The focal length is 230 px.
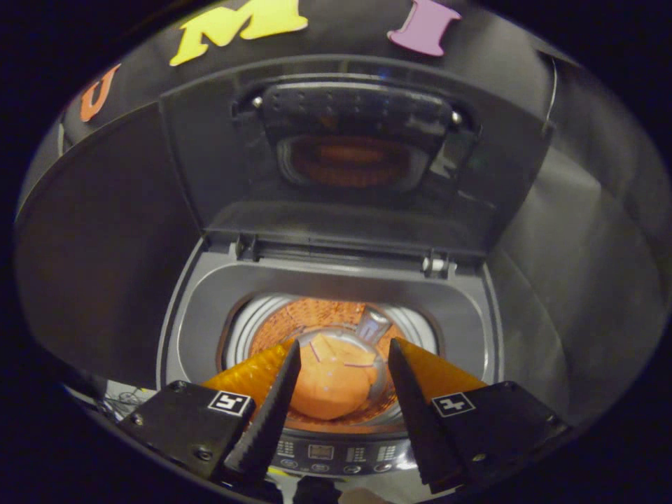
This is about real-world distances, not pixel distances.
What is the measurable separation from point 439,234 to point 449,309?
0.099 metres

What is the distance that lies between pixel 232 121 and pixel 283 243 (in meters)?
0.154

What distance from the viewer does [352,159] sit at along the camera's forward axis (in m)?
0.179

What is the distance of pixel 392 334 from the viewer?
242mm

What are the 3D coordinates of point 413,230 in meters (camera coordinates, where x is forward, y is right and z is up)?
(0.222, 0.078, 0.025)

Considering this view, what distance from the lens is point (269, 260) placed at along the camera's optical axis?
0.795 ft

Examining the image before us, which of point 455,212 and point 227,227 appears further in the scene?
point 227,227

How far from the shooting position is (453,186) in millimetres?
185

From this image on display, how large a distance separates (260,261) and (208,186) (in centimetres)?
10.9

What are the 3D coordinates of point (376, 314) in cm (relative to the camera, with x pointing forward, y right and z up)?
(25.8, 4.8, -8.5)

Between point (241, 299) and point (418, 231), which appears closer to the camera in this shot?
point (418, 231)

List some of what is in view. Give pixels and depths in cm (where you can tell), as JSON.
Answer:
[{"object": "drum", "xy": [288, 318], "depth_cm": 25.4}, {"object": "control panel", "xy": [333, 453]}, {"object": "washing machine lid", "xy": [211, 168], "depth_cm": 19.0}]

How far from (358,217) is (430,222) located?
7.2 centimetres

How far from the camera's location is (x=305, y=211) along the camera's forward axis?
21.9cm

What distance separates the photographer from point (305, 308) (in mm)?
262

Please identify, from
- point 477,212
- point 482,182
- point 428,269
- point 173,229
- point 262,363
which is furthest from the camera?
point 173,229

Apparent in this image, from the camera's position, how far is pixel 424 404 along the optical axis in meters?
0.067

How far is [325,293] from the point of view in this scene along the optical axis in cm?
25.8
